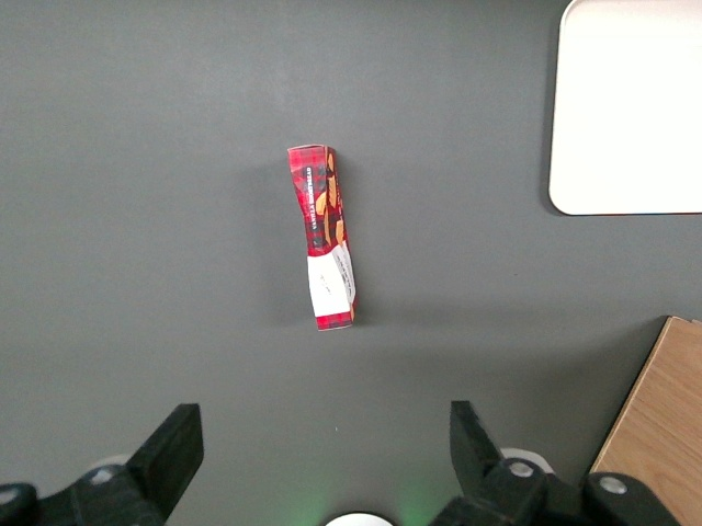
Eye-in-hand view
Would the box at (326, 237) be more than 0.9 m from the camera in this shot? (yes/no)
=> no
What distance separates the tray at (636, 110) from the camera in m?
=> 0.536
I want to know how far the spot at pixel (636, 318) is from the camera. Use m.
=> 0.592
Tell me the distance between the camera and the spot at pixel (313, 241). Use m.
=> 0.482
